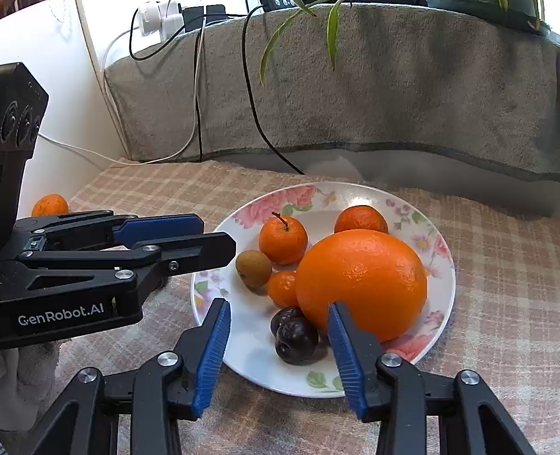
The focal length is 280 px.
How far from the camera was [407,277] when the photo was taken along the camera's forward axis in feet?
0.398

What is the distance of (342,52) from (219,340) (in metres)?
0.272

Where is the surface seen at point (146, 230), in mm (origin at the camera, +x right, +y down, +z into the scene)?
(-78, 1, 148)

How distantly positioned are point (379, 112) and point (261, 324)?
0.772 feet

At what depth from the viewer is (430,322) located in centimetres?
13.2

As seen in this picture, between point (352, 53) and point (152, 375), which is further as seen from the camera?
point (352, 53)

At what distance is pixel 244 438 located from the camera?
122mm

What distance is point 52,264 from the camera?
83mm

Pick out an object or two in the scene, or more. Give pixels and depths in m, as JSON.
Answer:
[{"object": "white wall", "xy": [64, 102], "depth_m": 0.342}, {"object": "brown kiwi-like fruit", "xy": [252, 268], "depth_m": 0.189}, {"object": "small mandarin", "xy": [282, 288], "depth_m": 0.177}, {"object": "stray mandarin", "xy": [50, 204], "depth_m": 0.315}, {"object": "flowered plate", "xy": [445, 285], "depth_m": 0.146}]

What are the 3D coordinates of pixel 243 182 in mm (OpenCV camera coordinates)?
(-45, -56, 333)

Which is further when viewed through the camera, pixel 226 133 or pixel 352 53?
pixel 226 133

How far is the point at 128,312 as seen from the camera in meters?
0.086

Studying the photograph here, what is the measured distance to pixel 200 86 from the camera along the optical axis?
327mm

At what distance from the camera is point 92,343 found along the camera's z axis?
18.0 cm

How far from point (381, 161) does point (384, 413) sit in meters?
0.288

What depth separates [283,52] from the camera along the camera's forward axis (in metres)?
0.255

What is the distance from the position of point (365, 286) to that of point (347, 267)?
14mm

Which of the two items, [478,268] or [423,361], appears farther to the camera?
[478,268]
